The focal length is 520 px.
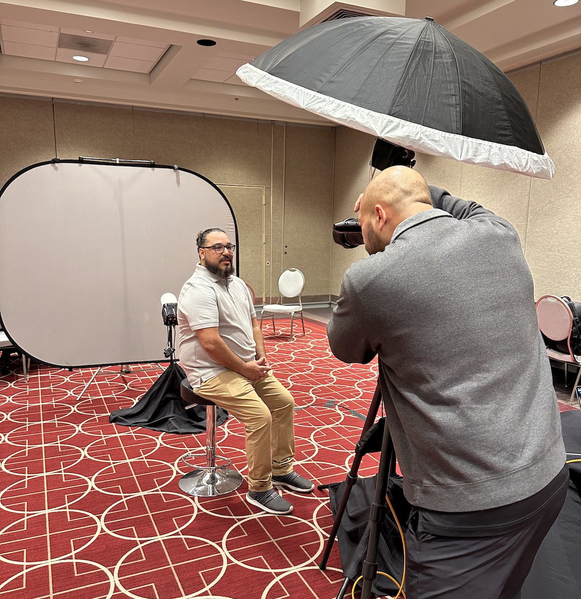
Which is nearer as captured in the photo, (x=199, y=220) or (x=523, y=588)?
(x=523, y=588)

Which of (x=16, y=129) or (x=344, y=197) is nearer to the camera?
(x=16, y=129)

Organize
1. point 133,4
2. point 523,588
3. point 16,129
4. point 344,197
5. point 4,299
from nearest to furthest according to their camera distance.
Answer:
point 523,588
point 4,299
point 133,4
point 16,129
point 344,197

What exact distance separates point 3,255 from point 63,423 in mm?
1340

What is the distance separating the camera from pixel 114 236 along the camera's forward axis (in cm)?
420

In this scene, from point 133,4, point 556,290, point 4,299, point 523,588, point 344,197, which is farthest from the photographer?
point 344,197

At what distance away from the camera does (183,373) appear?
418 cm

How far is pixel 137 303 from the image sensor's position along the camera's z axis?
14.1ft

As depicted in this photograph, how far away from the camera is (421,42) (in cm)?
130

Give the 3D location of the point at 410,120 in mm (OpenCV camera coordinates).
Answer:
(270, -403, 1167)

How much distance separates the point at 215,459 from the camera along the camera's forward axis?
3039mm

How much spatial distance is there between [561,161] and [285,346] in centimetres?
375

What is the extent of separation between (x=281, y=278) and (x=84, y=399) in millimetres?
3912

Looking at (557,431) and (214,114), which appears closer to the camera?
(557,431)

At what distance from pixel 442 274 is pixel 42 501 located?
2594 mm

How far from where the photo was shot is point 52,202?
13.1 ft

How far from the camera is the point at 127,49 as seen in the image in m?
6.23

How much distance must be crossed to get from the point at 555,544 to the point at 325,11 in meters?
4.28

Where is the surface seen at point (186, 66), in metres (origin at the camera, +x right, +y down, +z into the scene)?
(-1.28, -2.88, 6.41)

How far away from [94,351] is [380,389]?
3.35 metres

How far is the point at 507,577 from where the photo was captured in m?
1.17

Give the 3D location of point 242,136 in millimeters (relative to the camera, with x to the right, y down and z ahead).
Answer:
(-848, -2860, 9125)

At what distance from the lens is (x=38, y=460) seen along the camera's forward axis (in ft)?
10.6
